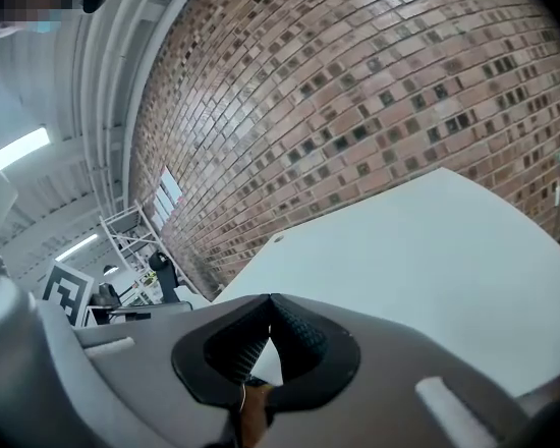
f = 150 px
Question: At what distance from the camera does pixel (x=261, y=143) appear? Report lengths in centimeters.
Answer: 63.6 centimeters

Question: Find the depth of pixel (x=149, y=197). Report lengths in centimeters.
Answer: 151.0 centimeters

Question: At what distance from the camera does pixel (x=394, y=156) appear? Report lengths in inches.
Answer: 17.5 inches

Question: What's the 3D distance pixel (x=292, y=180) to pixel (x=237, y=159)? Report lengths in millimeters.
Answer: 312 millimeters

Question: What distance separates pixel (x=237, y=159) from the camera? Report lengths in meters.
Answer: 0.727 meters

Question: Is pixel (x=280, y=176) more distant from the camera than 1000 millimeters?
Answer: No

